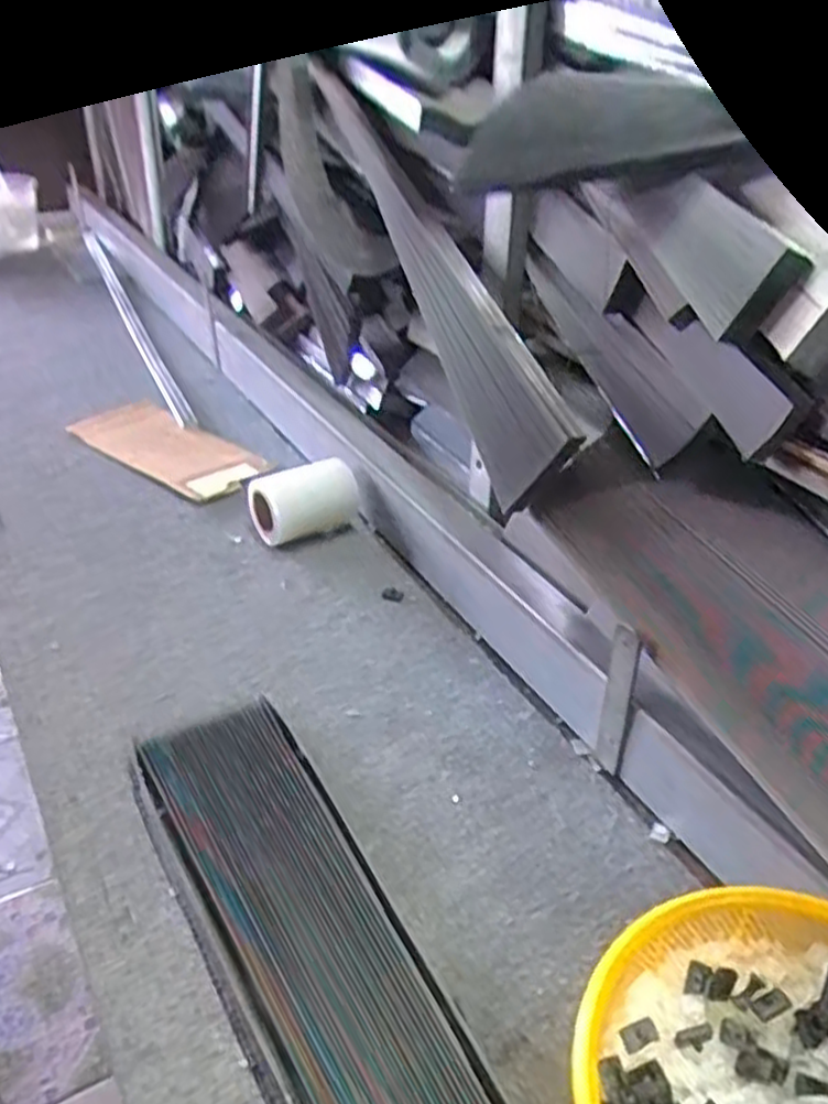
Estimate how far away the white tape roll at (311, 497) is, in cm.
94.2
